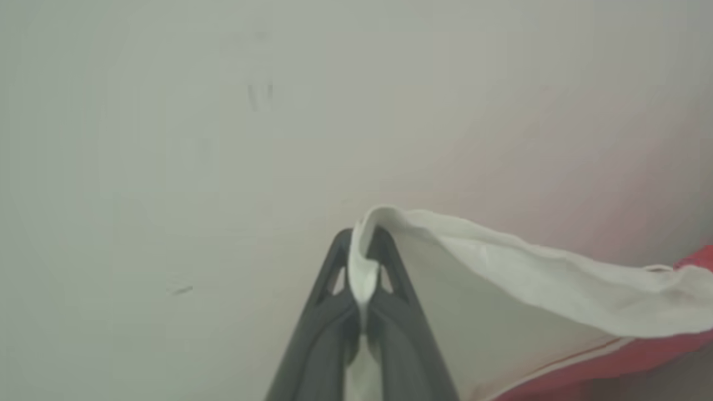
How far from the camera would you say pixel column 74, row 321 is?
Approximately 32.4 cm
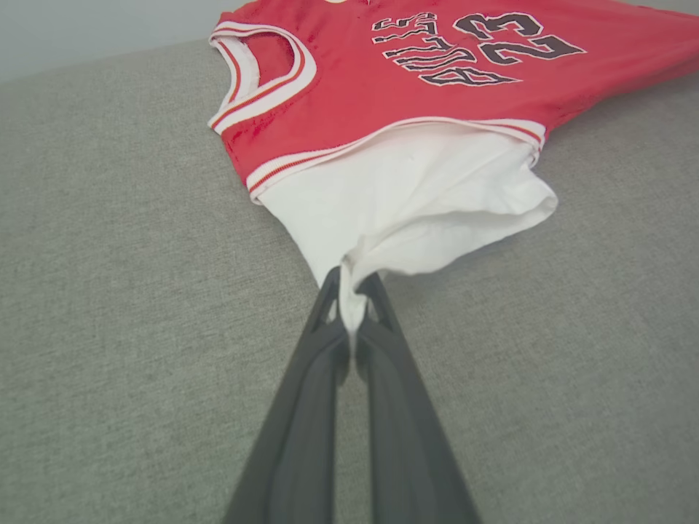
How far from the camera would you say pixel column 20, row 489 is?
Approximately 14.8 cm
